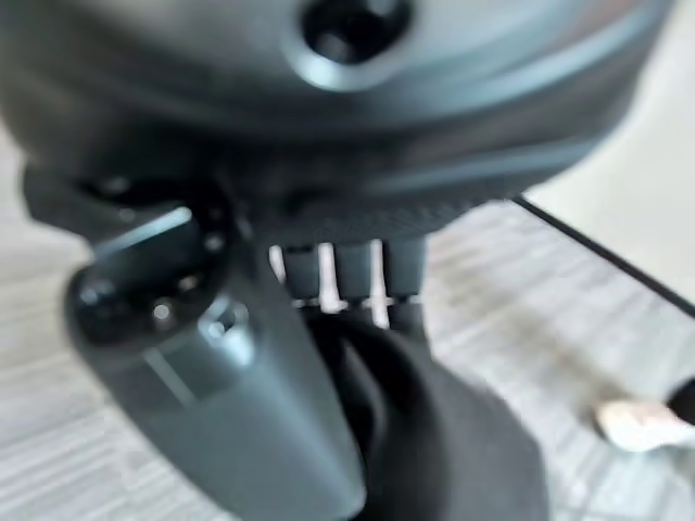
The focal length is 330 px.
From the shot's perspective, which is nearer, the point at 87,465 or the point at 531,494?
the point at 531,494

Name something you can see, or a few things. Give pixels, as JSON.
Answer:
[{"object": "wood-look floor", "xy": [565, 304]}, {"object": "black garment", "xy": [456, 435]}]

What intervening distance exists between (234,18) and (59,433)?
670mm

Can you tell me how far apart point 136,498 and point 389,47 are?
0.614m

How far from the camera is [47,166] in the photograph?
0.183 ft

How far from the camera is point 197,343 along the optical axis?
60 mm

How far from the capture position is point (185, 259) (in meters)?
0.065

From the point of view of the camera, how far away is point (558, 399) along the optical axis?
743 mm

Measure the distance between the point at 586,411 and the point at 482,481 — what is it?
85.3 cm

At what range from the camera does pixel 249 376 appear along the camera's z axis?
65 mm

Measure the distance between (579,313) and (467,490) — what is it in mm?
1041

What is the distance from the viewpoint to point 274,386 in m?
0.070

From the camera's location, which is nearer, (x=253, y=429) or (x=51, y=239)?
(x=253, y=429)

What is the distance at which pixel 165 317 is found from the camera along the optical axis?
0.062 metres

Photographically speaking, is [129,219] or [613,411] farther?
[613,411]

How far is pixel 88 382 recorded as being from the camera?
541 mm

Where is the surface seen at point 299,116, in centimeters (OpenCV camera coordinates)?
(-0.7, -2.3, 4.9)

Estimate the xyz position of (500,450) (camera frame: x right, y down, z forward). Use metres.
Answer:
(0.052, 0.061, 0.111)
